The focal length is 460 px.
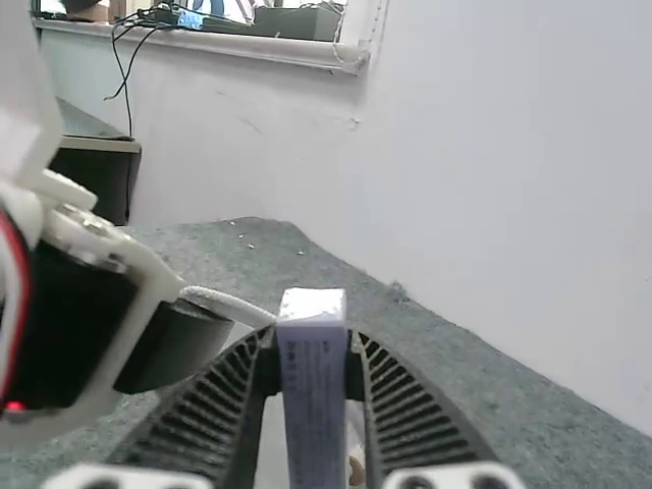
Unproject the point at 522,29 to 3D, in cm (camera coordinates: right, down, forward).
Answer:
(17.1, -19.8, 42.2)

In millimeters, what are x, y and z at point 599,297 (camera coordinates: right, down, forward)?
(222, 45, 388)

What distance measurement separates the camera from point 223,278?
484mm

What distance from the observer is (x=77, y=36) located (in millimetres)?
1291

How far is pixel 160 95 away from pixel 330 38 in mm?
518

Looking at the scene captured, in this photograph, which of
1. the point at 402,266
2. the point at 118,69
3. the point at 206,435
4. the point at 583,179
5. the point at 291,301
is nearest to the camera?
the point at 206,435

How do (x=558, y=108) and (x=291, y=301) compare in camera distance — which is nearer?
(x=291, y=301)

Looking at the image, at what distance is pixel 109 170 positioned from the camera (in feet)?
3.874

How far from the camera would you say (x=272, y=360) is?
0.117 meters

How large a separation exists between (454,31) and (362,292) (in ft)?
0.961

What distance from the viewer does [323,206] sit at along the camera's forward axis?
0.626 metres

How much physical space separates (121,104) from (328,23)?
2.383 feet

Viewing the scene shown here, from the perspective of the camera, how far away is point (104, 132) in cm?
111.5

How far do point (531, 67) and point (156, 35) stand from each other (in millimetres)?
800

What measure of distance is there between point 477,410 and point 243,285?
0.254 meters

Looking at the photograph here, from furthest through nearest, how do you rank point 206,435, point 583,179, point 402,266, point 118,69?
1. point 118,69
2. point 402,266
3. point 583,179
4. point 206,435

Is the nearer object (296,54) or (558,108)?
(558,108)

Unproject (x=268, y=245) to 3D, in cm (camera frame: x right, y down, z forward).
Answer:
(-8.8, 0.0, 59.8)

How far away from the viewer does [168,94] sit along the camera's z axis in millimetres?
940

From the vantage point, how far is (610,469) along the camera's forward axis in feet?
1.086

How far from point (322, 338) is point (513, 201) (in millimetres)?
367

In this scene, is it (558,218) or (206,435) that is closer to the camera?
(206,435)

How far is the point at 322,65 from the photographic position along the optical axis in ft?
1.948
